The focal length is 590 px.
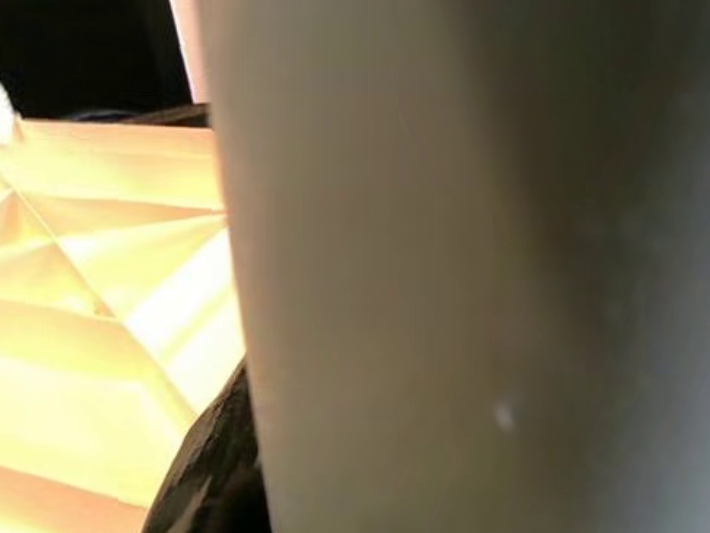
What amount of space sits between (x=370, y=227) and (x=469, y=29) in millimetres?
18

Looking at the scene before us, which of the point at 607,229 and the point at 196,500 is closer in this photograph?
the point at 607,229

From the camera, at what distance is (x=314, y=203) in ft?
0.165

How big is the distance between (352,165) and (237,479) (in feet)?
0.124

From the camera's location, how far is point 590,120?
0.138 feet

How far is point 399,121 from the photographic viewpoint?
46mm

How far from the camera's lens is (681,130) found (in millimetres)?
42

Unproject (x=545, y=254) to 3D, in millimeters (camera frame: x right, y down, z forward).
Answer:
(15, -1, 46)

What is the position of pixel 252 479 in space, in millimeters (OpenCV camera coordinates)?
(-11, 23, 65)

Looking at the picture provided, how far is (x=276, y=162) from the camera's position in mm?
49

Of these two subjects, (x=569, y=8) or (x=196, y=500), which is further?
(x=196, y=500)

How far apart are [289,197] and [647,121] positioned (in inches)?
1.14

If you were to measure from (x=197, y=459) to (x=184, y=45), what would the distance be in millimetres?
586

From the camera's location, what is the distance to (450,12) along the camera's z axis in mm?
43

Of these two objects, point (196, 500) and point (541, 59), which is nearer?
point (541, 59)

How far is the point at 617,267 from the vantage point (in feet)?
0.150

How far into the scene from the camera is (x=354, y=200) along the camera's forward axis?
0.163 ft

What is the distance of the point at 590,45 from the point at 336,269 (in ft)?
0.090

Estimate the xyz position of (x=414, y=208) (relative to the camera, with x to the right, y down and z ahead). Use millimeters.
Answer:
(5, -5, 48)

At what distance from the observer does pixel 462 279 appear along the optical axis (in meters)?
0.049
